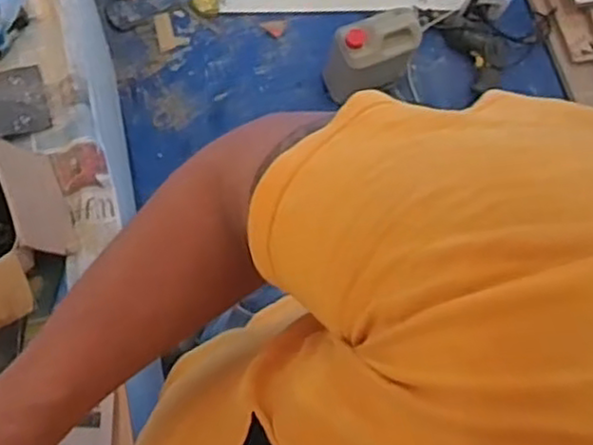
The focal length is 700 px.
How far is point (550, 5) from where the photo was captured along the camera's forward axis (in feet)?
5.738

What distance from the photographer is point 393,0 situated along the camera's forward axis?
1.710 meters

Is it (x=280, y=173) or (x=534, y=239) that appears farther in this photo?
(x=280, y=173)

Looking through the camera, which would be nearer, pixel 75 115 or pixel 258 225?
pixel 258 225

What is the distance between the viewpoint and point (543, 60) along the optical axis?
1.762 meters

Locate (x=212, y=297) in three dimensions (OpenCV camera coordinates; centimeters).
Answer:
(-4.9, 4.3, 40.6)

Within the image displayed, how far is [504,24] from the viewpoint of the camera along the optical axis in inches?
70.27

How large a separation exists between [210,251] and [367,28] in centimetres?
119.4

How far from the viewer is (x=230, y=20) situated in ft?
5.506

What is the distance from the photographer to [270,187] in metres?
0.345

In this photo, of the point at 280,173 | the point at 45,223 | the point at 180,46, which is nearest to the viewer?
the point at 280,173

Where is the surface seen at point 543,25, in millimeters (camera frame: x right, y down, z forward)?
(591, -479, 1756)

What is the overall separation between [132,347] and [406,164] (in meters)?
0.210

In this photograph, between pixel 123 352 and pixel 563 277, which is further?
pixel 123 352

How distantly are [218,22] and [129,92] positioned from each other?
0.934 ft

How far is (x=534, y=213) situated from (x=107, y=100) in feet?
3.975

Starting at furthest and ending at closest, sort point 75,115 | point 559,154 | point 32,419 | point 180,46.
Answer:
point 180,46 > point 75,115 > point 32,419 > point 559,154

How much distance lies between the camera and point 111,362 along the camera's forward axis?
0.402m

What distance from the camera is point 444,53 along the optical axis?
172.9 cm

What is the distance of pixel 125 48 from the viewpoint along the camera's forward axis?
1624mm

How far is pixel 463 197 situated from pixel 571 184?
3.3 cm

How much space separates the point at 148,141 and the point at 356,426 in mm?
1408

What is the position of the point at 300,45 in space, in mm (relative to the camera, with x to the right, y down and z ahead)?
(9, -428, 1678)
